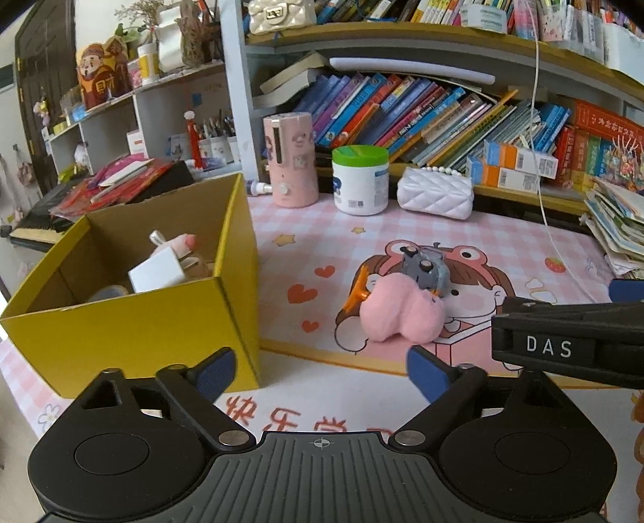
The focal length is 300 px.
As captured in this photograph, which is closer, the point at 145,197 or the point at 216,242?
the point at 216,242

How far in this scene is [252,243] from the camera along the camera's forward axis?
346 mm

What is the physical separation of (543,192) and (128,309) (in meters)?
0.634

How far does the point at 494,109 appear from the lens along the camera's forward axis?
0.419 metres

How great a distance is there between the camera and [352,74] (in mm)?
505

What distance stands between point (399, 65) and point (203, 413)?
56.9 cm

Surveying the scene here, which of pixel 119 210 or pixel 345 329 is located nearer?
pixel 345 329

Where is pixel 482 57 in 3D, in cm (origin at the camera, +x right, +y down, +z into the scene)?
(31.5, -43.5, 41.1)

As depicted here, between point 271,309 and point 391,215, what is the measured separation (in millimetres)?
265

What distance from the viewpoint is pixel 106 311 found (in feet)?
0.528

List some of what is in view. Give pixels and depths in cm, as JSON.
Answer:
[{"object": "small grey toy car", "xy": [427, 272], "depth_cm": 29.0}, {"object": "pink cylindrical container", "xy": [290, 159], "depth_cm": 46.2}, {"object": "open yellow cardboard box", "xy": [161, 318], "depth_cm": 17.3}, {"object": "white quilted purse", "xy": [435, 193], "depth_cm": 42.4}, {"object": "green-lidded white tub", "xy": [360, 181], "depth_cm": 43.4}, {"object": "counter", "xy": [503, 241], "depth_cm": 39.4}]

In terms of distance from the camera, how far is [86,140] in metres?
0.780

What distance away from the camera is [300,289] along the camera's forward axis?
1.108 ft

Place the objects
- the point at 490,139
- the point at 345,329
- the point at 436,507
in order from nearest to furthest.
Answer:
the point at 436,507, the point at 345,329, the point at 490,139

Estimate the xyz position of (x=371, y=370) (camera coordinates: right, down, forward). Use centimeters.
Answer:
(4.1, 7.9, 24.6)

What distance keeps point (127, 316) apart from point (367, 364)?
0.193 metres

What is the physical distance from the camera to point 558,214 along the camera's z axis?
439 millimetres

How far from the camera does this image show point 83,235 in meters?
0.301
